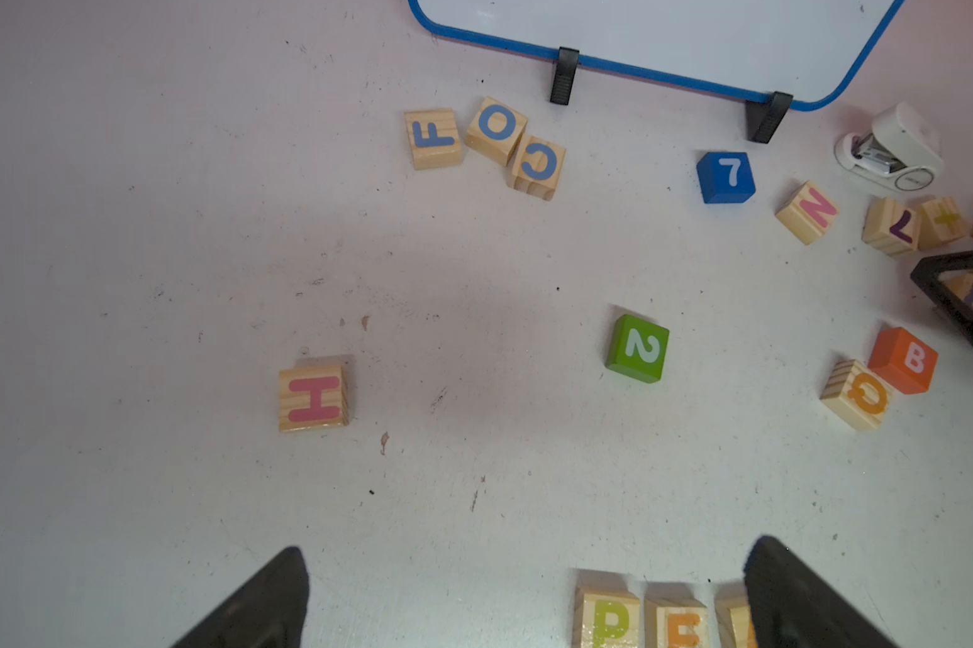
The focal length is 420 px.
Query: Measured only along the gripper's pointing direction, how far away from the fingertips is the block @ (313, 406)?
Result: That'd be 0.111 m.
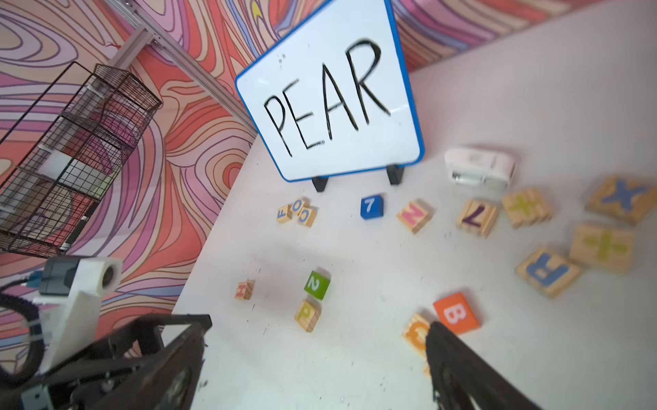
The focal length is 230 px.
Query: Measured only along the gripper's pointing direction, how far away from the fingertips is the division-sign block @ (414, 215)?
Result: That'd be 0.201 m.
